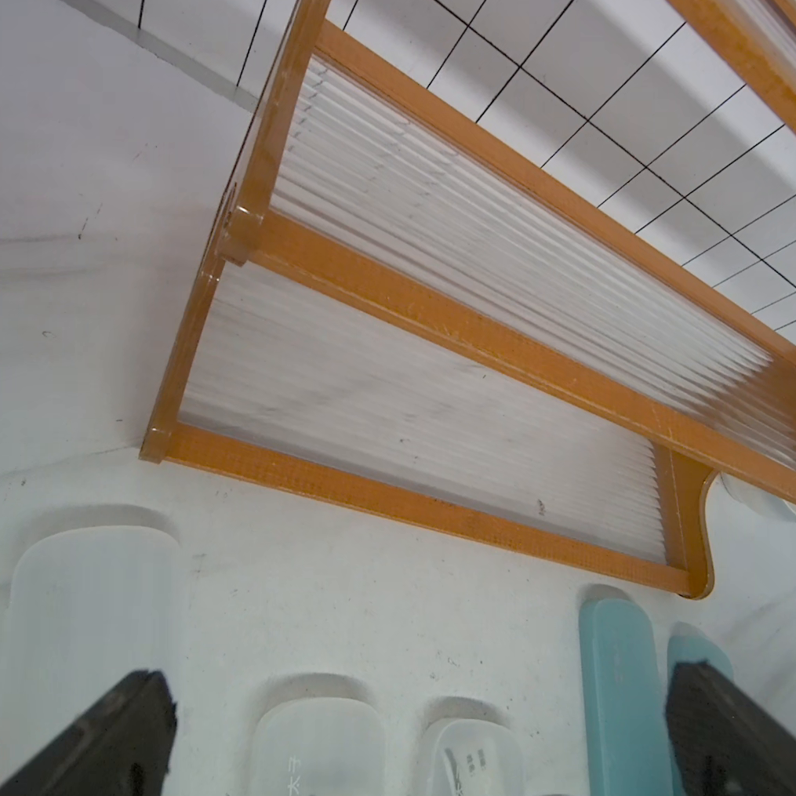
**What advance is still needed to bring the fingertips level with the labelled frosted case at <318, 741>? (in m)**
0.118 m along the approach axis.

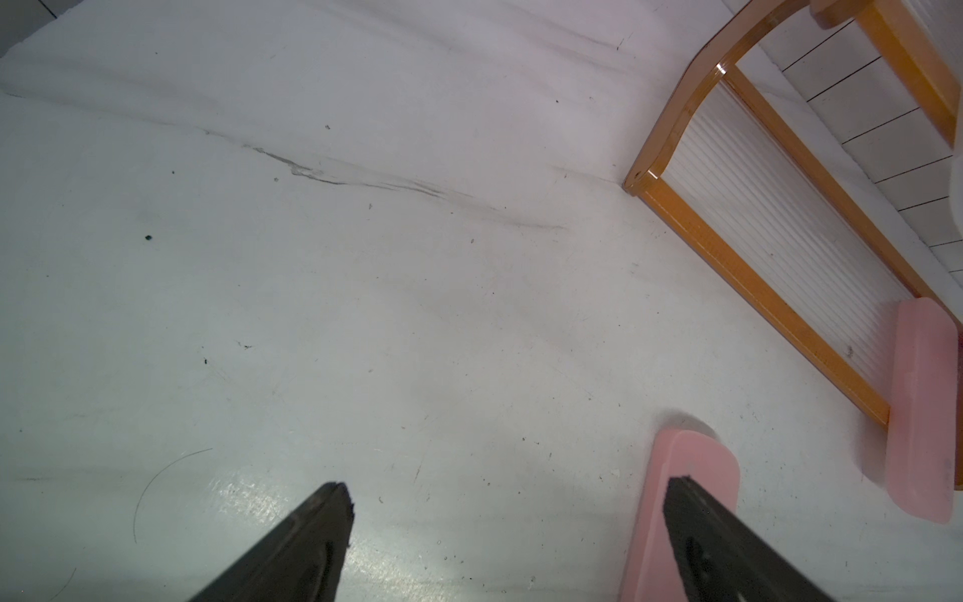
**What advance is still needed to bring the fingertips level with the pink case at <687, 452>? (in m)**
0.137 m along the approach axis.

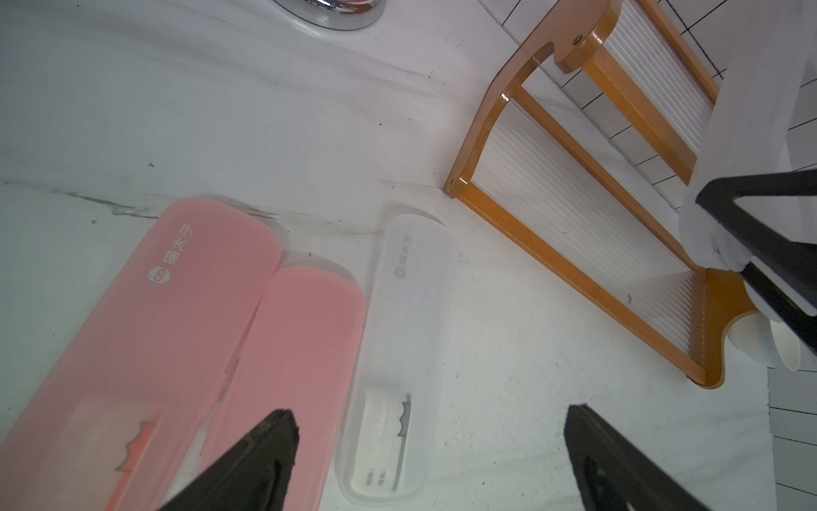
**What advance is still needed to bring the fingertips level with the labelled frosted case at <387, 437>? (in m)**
0.083 m along the approach axis.

